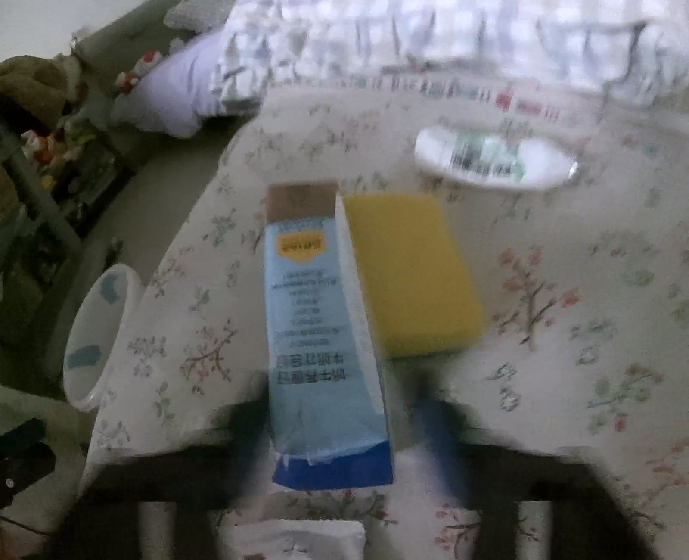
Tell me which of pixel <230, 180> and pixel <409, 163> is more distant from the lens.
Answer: Pixel <230, 180>
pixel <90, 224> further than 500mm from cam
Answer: Yes
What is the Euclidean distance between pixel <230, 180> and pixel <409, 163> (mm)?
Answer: 183mm
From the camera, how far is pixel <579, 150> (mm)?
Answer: 183mm
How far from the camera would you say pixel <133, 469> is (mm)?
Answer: 49mm
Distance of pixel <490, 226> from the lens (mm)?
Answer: 184mm
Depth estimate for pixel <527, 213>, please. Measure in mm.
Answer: 179mm
